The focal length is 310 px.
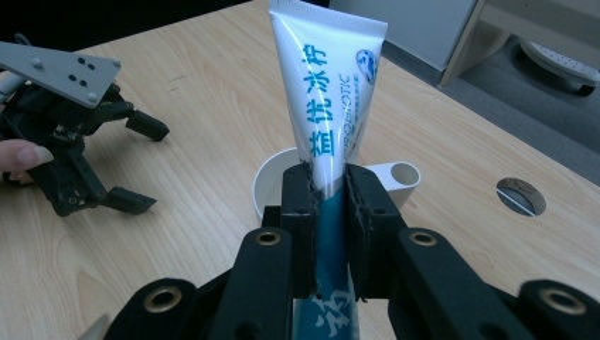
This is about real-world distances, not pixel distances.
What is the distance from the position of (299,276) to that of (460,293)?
0.04 metres

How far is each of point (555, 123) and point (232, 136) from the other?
1531 mm

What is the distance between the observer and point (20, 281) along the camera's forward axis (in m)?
0.25

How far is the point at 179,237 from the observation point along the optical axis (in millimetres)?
280

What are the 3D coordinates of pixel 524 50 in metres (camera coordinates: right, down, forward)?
(1.136, -0.607, 1.533)

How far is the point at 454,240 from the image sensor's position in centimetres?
29.1

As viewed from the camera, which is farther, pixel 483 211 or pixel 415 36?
pixel 415 36

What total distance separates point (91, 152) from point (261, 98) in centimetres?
20.6

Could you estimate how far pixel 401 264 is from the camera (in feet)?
0.22

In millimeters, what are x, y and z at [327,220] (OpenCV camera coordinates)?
(9, 15, 92)

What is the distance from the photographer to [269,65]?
453 millimetres

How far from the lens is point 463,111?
1.346 feet

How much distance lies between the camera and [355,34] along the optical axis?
4.18 inches

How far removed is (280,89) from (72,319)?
32.6 cm

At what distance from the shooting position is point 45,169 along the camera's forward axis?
0.774ft

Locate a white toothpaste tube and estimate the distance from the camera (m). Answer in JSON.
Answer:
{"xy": [329, 99], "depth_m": 0.097}

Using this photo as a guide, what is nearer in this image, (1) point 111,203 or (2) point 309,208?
(2) point 309,208

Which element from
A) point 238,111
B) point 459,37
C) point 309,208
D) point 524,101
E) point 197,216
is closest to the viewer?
point 309,208
